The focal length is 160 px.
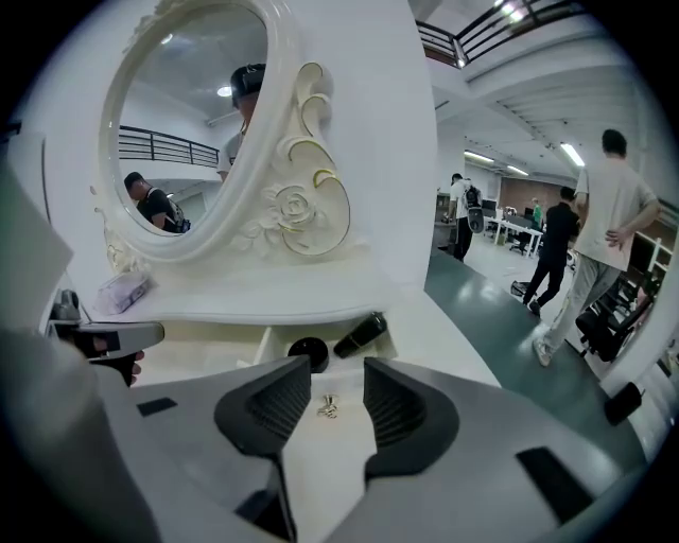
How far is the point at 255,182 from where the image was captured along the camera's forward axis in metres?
0.196

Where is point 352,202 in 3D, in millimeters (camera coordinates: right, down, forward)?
(21, -121, 239)

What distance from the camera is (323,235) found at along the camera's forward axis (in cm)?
24.7

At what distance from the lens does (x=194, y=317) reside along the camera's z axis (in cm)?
17.0

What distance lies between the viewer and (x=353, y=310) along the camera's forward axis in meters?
0.165

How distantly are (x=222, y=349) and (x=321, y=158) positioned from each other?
0.342 m

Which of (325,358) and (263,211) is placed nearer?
(325,358)

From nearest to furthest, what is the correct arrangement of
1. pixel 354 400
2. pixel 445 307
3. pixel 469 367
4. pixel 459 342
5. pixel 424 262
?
pixel 354 400
pixel 469 367
pixel 459 342
pixel 424 262
pixel 445 307

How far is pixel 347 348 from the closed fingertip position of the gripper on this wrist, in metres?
0.090

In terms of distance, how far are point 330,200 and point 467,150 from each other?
14.360 feet

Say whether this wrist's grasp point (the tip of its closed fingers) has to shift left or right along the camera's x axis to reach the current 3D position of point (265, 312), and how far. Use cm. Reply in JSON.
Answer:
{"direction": "left", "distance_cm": 7.4}

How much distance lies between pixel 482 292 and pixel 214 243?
223.9 cm

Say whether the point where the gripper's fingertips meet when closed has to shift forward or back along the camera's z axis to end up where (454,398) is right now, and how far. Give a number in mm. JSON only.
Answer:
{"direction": "back", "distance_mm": 58}

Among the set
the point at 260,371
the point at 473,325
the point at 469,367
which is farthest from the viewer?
the point at 473,325

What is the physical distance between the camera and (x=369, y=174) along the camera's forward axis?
0.745ft

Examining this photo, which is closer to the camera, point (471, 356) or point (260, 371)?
point (260, 371)

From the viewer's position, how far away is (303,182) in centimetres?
21.1

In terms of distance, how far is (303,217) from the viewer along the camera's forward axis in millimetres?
219

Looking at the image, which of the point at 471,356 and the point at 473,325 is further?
the point at 473,325

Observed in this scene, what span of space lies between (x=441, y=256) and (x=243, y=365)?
9.718 feet

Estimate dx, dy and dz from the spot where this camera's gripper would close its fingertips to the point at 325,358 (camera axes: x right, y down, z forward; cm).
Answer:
(-0.9, 4.0, 6.7)

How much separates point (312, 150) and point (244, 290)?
0.741ft

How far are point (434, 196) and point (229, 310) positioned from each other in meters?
0.399

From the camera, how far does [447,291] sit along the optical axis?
1.564m

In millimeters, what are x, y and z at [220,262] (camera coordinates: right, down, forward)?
(-220, -29, 256)

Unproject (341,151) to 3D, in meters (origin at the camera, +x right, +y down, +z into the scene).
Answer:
(0.003, -0.188, 0.201)

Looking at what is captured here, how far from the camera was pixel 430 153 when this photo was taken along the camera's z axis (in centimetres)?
23.4
